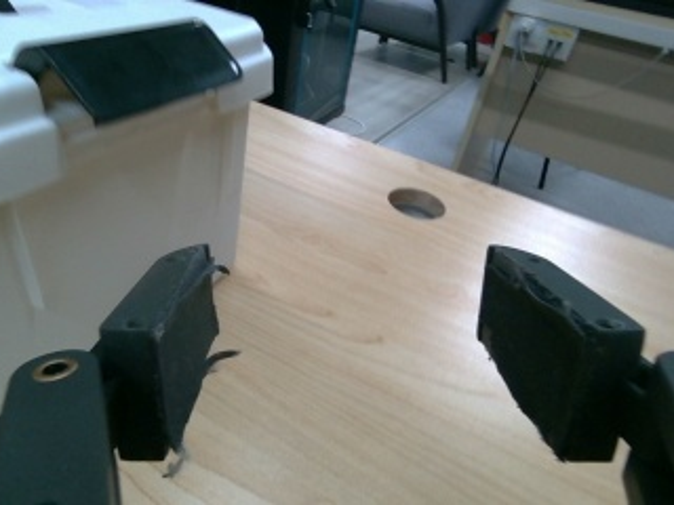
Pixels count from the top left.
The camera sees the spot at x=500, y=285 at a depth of 0.09m.
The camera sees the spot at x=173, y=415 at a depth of 0.07m.
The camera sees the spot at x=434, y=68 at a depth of 3.31m.
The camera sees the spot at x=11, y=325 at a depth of 0.15m.
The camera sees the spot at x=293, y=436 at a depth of 0.21m.
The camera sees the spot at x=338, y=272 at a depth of 0.31m.
